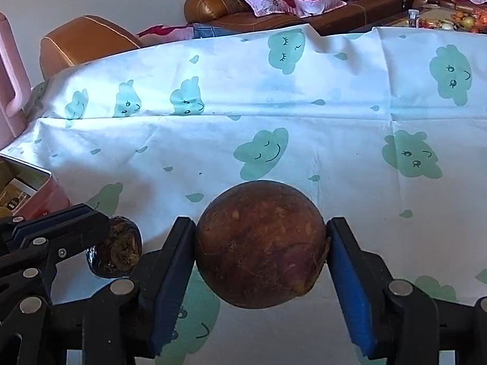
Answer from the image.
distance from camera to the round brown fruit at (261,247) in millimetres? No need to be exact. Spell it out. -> Ninety-eight millimetres.
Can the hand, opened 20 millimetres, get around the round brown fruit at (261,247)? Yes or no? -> No.
